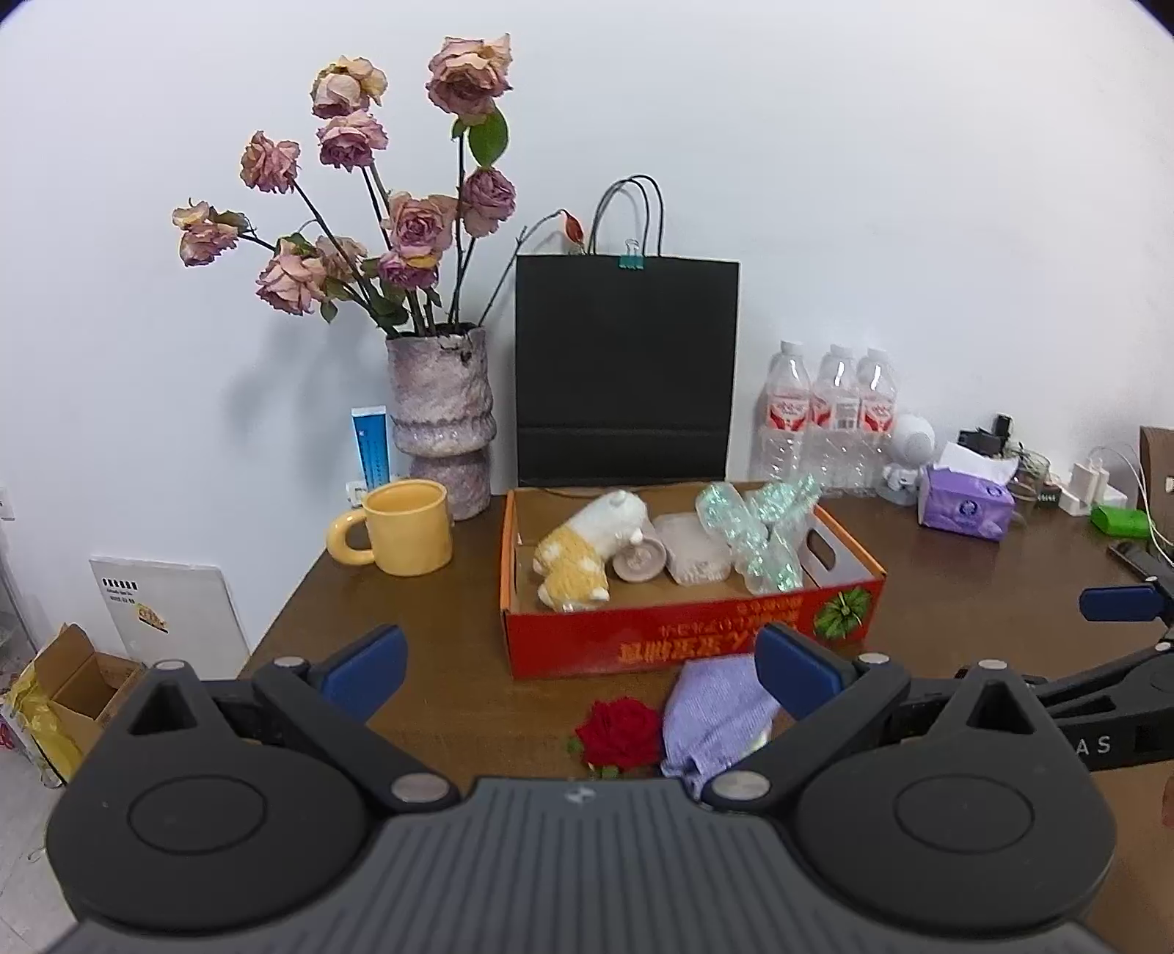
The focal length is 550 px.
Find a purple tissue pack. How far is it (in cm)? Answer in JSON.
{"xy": [965, 504], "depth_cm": 61.8}
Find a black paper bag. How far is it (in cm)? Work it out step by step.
Location: (626, 367)
Opposite edges: (515, 332), (737, 330)
Span in pixels = √((737 − 515)² + (332 − 330)²) = 222 px
True span ≈ 25.2 cm
Depth = focal length × true span ÷ span in pixels = 550 × 25.2 ÷ 222 = 62.4 cm
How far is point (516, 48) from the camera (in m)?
0.547
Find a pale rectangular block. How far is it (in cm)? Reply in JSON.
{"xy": [690, 558], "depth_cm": 54.5}
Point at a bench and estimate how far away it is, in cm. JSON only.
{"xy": [454, 704], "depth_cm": 39.8}
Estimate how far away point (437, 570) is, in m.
0.584
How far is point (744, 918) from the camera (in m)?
0.038
